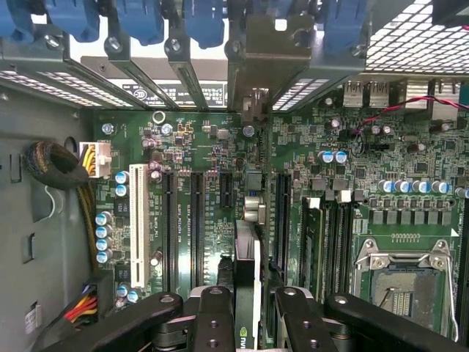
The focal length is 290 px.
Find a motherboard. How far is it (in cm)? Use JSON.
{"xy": [359, 214], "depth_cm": 21.4}
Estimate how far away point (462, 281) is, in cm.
21.9
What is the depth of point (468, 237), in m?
0.214
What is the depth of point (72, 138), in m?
0.191
